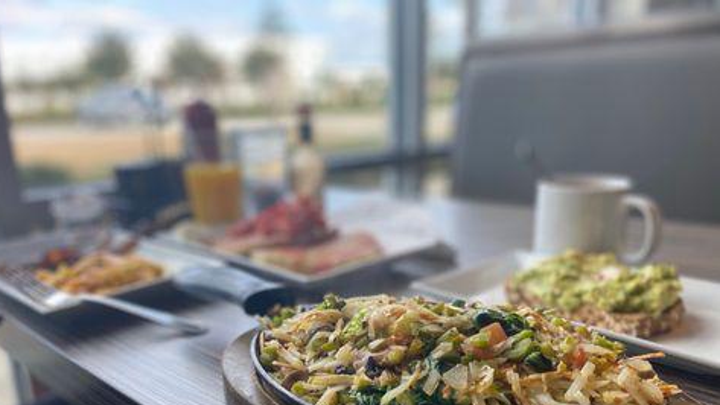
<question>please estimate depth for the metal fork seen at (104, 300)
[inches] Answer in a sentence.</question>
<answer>From the viewpoint of this photo, the metal fork seen at (104, 300) is 29 in away.</answer>
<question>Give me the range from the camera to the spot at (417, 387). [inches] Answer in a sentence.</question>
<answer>The spot at (417, 387) lies at roughly 21 in from the camera.</answer>
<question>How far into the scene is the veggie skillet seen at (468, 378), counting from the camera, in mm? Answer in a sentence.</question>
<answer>The depth of the veggie skillet seen at (468, 378) is 521 mm.</answer>
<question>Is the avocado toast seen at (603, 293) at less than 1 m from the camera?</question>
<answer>yes</answer>
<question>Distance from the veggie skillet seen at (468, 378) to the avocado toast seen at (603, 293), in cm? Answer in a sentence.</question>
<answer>As the crow flies, the avocado toast seen at (603, 293) to the veggie skillet seen at (468, 378) is 20 cm.</answer>
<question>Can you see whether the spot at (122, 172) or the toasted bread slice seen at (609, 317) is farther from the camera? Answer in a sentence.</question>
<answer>Of the spot at (122, 172) and the toasted bread slice seen at (609, 317), the one with the larger depth is the spot at (122, 172).</answer>
